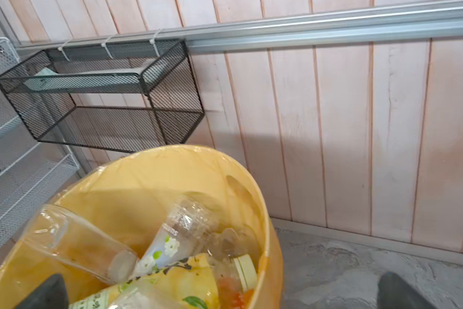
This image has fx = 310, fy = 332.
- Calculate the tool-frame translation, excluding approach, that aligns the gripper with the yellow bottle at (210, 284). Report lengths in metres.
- The alignment correction needed for the yellow bottle at (210, 284) in the end effector's frame is 0.007 m to the left and 0.186 m down.
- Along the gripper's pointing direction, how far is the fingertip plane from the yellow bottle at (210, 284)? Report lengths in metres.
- Only counting the approach direction, the yellow bottle at (210, 284) is forward of the fingertip plane by 0.138 m.
